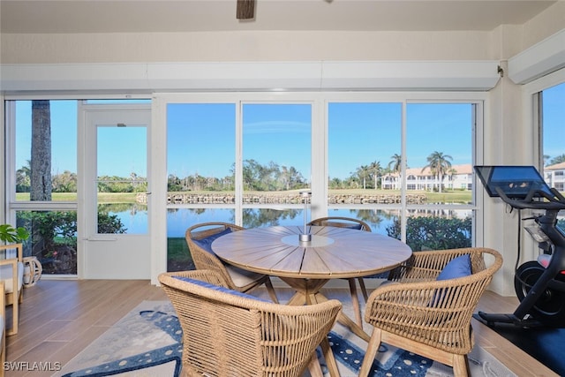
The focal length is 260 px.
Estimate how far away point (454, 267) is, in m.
1.44
